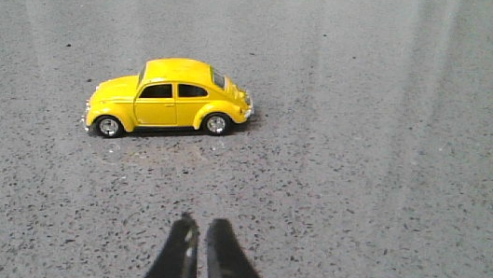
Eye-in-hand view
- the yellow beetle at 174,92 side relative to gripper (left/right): left
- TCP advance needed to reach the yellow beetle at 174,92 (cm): 17
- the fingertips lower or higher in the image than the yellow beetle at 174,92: lower
